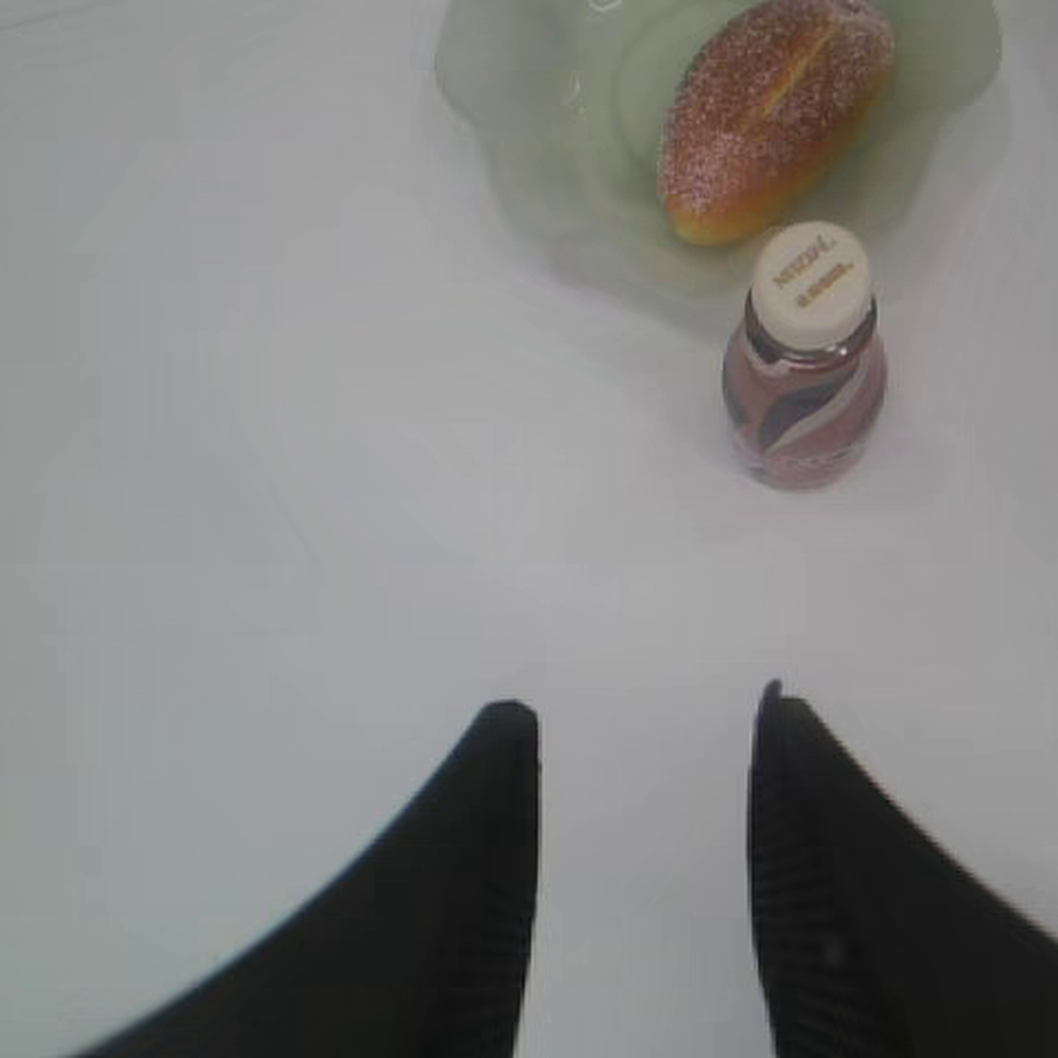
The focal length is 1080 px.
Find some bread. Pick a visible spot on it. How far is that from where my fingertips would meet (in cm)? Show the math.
Where the fingertips would meet: at (642, 777), depth ≈ 12.0 cm
Bread: at (781, 89), depth ≈ 40.6 cm
Forward = object depth - fingertip depth = 40.6 - 12.0 = 28.6 cm
Right of the fingertips ≈ 5.7 cm
Down from the fingertips ≈ -18.2 cm
Total distance = √(forward² + right² + down²) = √(28.6² + 5.7² + (-18.2)²) = 34.4 cm
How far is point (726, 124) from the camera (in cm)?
41.1
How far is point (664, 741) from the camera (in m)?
0.431
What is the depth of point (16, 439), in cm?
49.7
